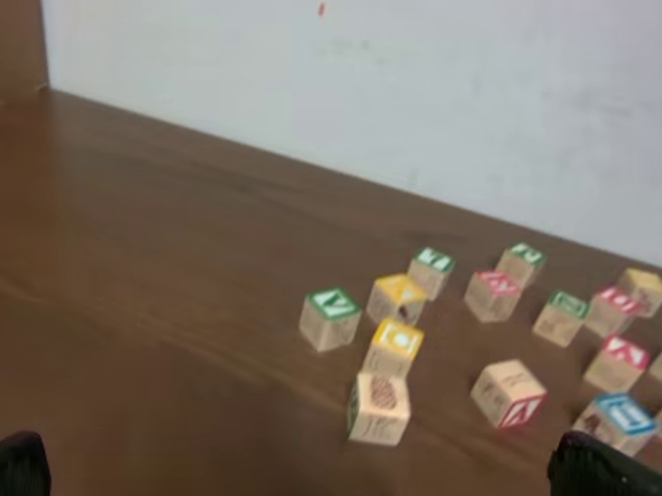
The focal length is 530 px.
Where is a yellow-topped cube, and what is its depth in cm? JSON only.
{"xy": [397, 340], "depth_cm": 35.2}
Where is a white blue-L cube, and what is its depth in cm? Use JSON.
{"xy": [616, 421], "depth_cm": 32.4}
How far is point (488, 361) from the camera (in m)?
0.396
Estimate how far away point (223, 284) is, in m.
0.419
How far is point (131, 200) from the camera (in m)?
0.501
